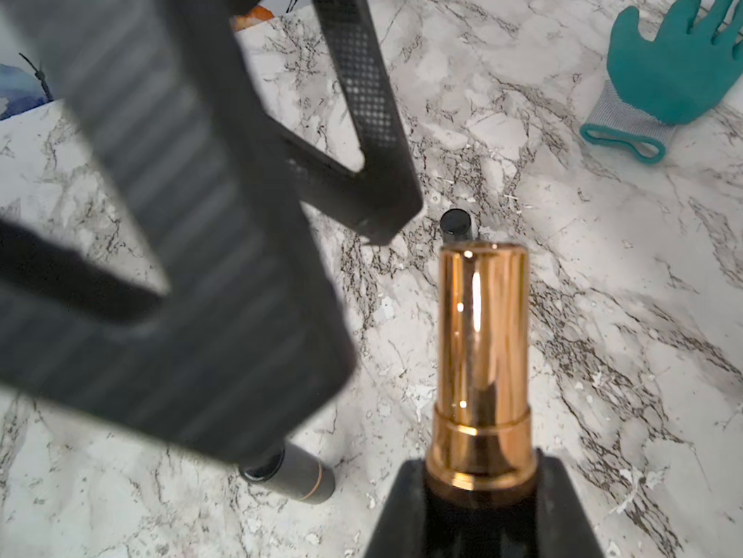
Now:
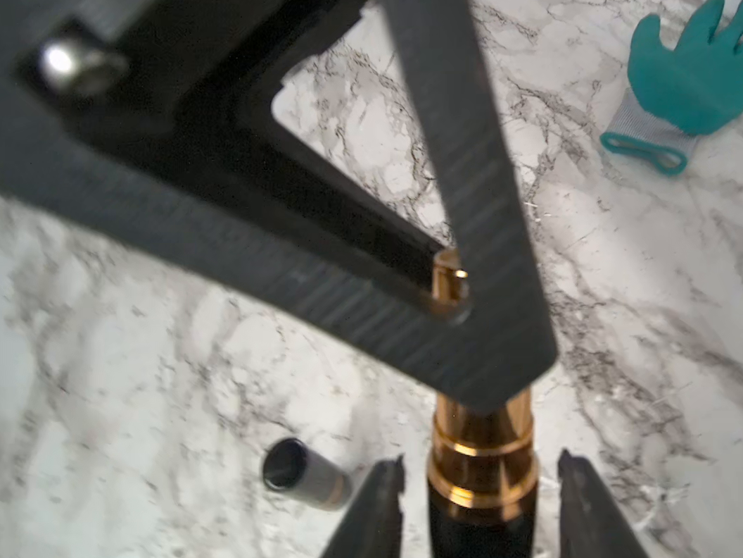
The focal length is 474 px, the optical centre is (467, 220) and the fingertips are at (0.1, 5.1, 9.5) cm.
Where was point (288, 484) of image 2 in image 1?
[265, 476]
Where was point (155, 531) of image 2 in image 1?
[138, 529]
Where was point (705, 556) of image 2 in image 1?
[682, 537]
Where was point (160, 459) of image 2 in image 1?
[142, 457]
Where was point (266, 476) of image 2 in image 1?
[246, 470]
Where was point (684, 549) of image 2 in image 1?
[662, 530]
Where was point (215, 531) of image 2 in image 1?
[198, 527]
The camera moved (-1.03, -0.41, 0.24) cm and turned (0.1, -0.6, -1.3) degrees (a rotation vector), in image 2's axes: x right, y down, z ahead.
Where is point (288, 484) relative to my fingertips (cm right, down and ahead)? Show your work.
Same point in image 1: (265, 476)
Lens distortion: small
Without the rotation = (265, 476) rotated by (-0.1, 0.6, 1.3) degrees = (265, 471)
Parallax in x = 265 - 288 = -23 px
Pixels from centre = 265 - 467 = -202 px
Depth = (focal length * move right - pixels from centre * move ahead) / parallax = (474 * (-1.03) - (-202) * 0.24) / (-23) = (-488.22 - (-48.48)) / (-23) = -439.74 / (-23) = 19.1 cm
Right of the camera ≈ -7.3 cm
Down from the camera ≈ 9.9 cm
From the fingertips = (right, down, depth) - fingertips = (-7.3, 9.9, 19.1) - (0.1, 5.1, 9.5) = (-7.4, 4.8, 9.6) cm
Between the fingers? no
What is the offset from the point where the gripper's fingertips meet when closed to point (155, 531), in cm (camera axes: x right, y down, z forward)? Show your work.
Same point in image 1: (138, 529)
Lens distortion: small
Without the rotation = (138, 529) rotated by (-0.1, 0.6, 1.3) degrees = (138, 520)
Parallax in x = 138 - 155 = -17 px
Pixels from centre = 138 - 467 = -329 px
Depth = (focal length * move right - pixels from centre * move ahead) / parallax = (474 * (-1.03) - (-329) * 0.24) / (-17) = (-488.22 - (-78.96)) / (-17) = -409.26 / (-17) = 24.1 cm
Right of the camera ≈ -16.0 cm
Down from the camera ≈ 14.8 cm
From the fingertips = (right, down, depth) - fingertips = (-16.0, 14.8, 24.1) - (0.1, 5.1, 9.5) = (-16.1, 9.7, 14.6) cm
Between the fingers? no
